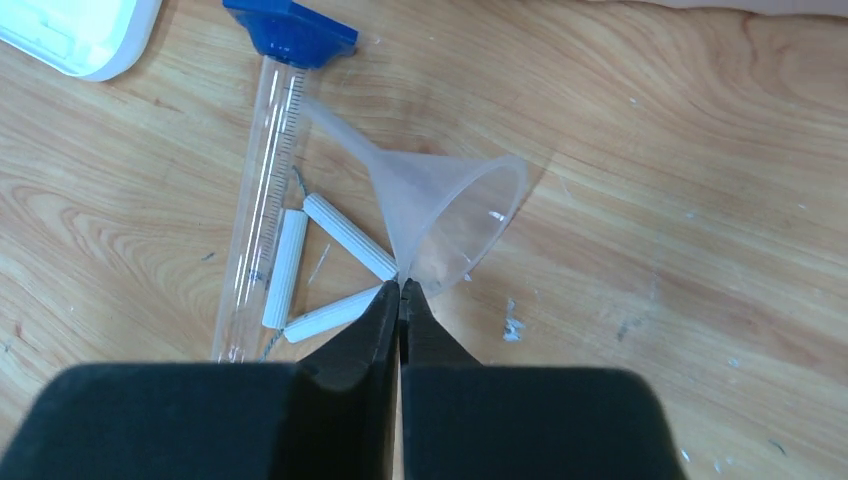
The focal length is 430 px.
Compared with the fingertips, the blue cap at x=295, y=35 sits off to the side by 1.7 inches to the left.
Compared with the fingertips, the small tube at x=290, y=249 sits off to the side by 2.1 inches to the left.
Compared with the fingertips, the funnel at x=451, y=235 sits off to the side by 0.7 inches to the right.
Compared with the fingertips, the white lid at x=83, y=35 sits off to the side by 7.2 inches to the left.
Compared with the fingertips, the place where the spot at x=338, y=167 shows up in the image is higher.
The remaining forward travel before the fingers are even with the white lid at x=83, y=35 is 6.2 inches.
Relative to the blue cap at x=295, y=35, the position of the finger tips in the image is lower.
